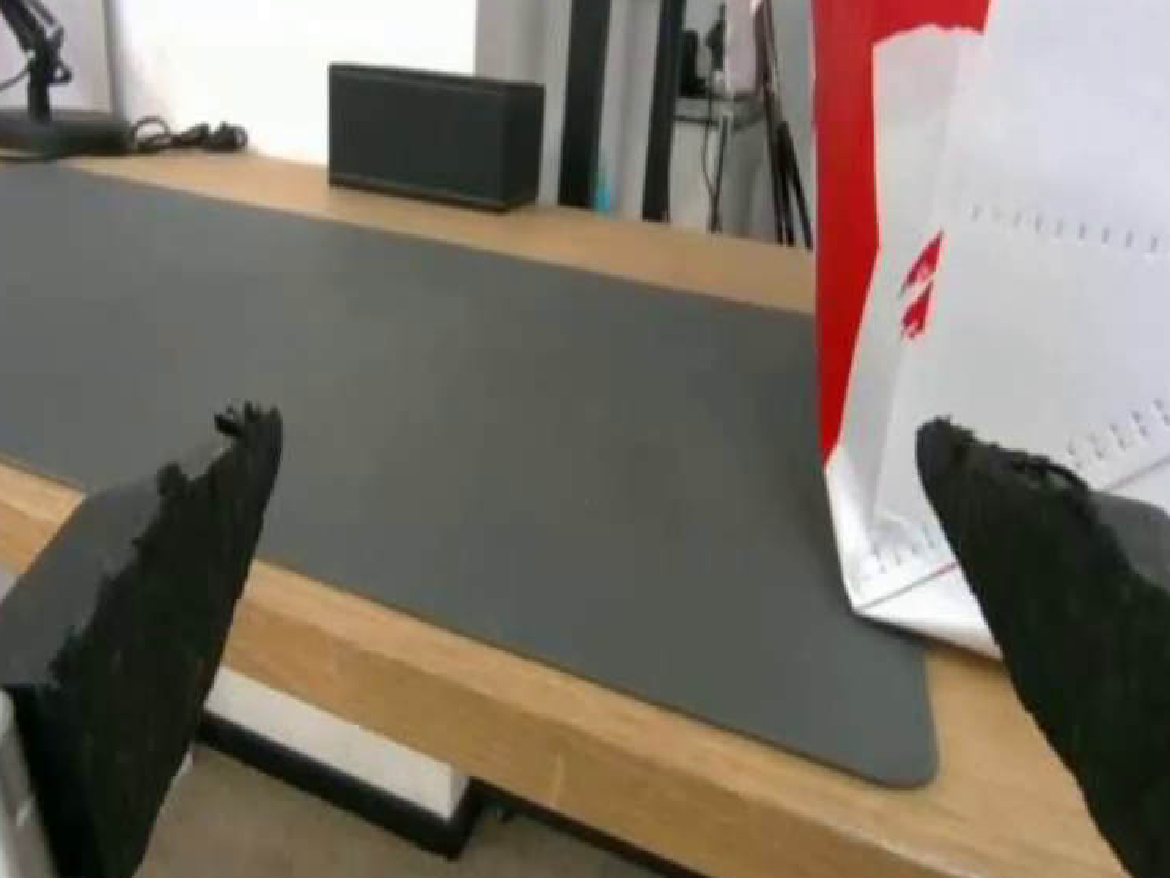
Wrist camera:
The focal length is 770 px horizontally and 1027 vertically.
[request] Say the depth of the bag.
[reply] 20.1cm
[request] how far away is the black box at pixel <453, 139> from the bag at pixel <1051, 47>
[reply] 63.1cm
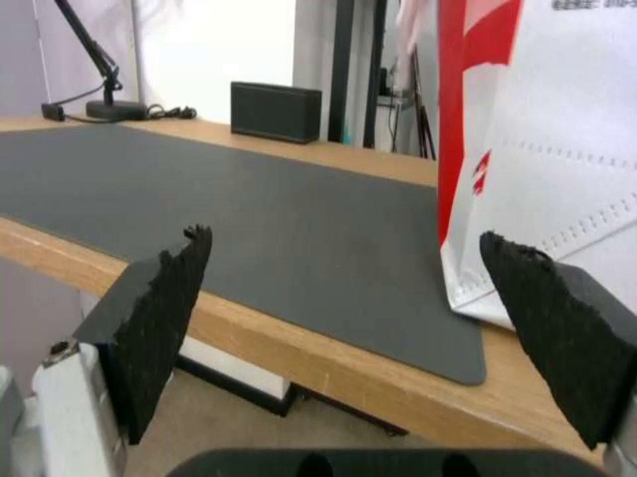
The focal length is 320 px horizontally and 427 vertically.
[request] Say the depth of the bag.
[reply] 20.3cm
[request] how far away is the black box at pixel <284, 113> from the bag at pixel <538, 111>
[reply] 63.3cm
